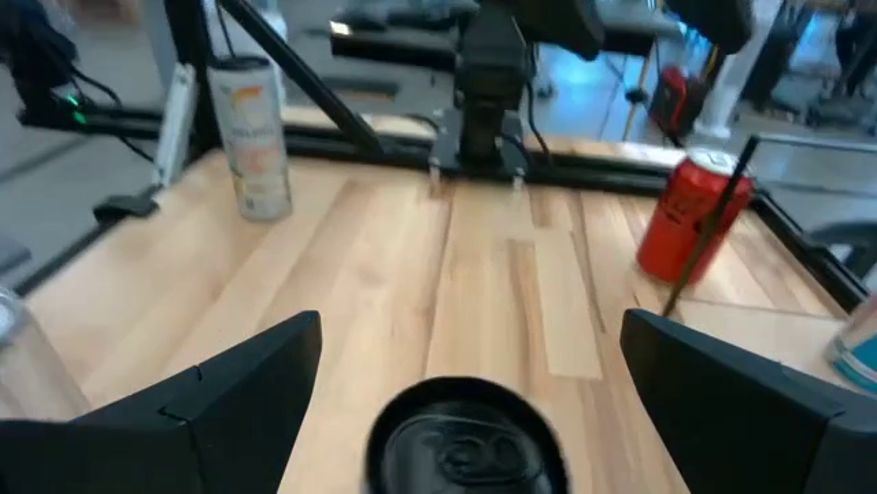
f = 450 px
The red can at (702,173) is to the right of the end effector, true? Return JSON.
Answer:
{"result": true}
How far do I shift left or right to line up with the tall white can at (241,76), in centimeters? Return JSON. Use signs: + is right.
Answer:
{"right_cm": -18.0}
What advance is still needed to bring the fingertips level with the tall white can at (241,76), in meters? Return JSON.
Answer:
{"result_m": 0.315}
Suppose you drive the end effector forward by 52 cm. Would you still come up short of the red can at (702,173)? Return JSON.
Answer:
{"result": false}
